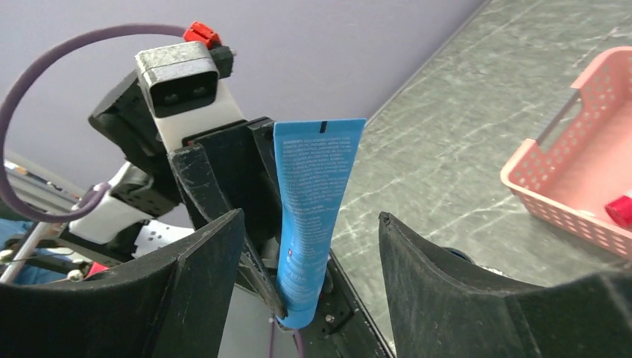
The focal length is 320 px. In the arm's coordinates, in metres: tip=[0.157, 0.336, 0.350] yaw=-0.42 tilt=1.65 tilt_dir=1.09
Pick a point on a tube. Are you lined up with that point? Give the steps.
Tube: pixel (314, 145)
Spot straight below the gripper: below the image
Offset right in the image ≈ 0.017 m
Offset up in the image ≈ 0.024 m
Image right, in the arm's axes = (cos(yaw), sin(yaw)) = (cos(-0.42), sin(-0.42)) = (0.913, -0.408)
Image up, in the arm's axes = (-sin(yaw), cos(yaw)) = (0.408, 0.913)
Move = offset right × image right + offset up × image up = 0.017 × (0.913, -0.408) + 0.024 × (0.408, 0.913) = (0.025, 0.015) m
Goal = tip + move = (0.157, 0.336) + (0.025, 0.015) = (0.182, 0.351) m
Length of the move = √(0.025² + 0.015²) = 0.029 m
Lined up (within 0.02 m)? 0.029 ≥ 0.02, so no
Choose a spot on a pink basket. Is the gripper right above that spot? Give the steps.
Pink basket: pixel (565, 179)
Spot straight below the gripper: below the image
Offset right in the image ≈ 0.139 m
Offset up in the image ≈ 0.197 m
Image right, in the arm's axes = (cos(yaw), sin(yaw)) = (cos(-0.42), sin(-0.42)) = (0.913, -0.408)
Image up, in the arm's axes = (-sin(yaw), cos(yaw)) = (0.408, 0.913)
Move = offset right × image right + offset up × image up = 0.139 × (0.913, -0.408) + 0.197 × (0.408, 0.913) = (0.207, 0.123) m
Goal = tip + move = (0.157, 0.336) + (0.207, 0.123) = (0.364, 0.459) m
Length of the move = √(0.207² + 0.123²) = 0.241 m
Lined up (within 0.02 m)? 0.241 ≥ 0.02, so no
